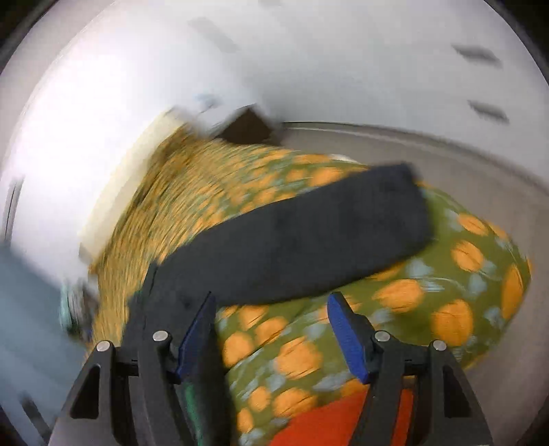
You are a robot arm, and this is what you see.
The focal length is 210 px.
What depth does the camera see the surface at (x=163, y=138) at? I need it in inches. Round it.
55 in
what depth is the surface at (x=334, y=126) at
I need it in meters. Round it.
1.27 m
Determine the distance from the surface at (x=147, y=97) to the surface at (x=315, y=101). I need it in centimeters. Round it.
142 cm
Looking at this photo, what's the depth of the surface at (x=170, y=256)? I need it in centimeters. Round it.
54 cm
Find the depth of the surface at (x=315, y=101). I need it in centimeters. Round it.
117 cm
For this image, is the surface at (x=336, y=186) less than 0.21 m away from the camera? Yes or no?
No
